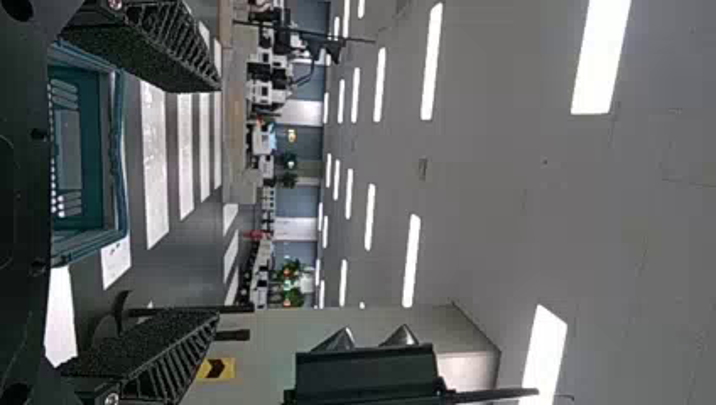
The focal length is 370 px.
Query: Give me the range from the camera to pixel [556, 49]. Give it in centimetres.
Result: 225.4
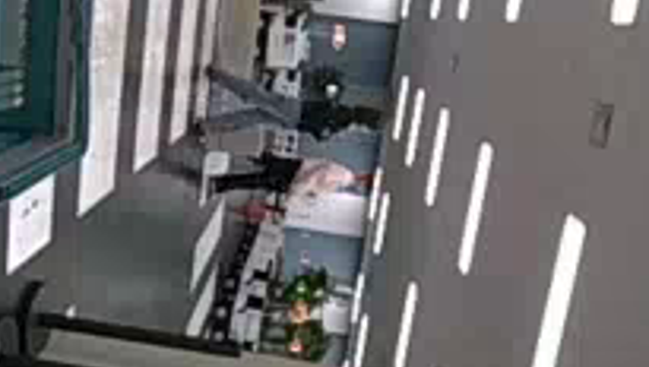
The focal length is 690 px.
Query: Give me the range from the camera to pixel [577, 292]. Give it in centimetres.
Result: 418.4
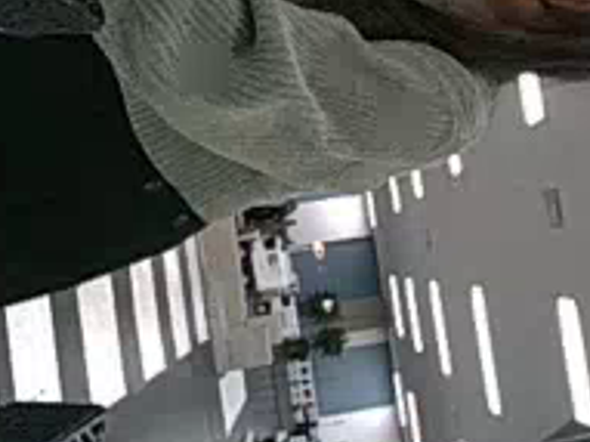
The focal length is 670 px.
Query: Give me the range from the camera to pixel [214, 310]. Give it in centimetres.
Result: 681.0
